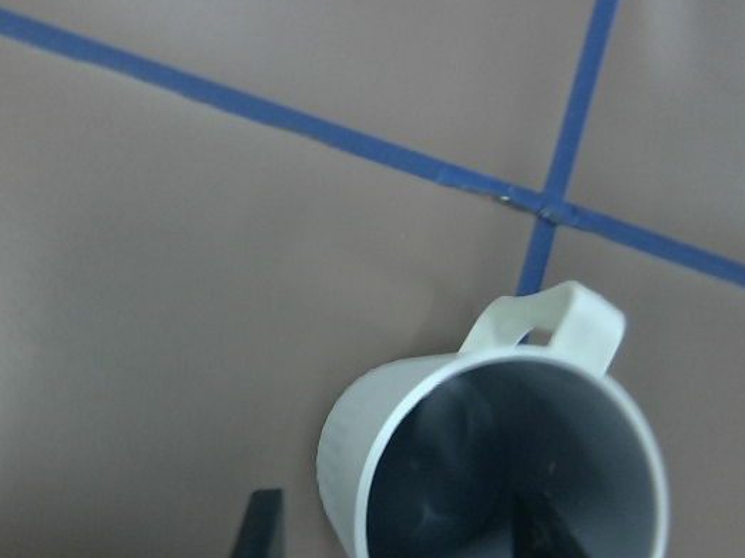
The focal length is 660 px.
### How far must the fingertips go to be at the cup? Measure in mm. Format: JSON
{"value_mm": 93}

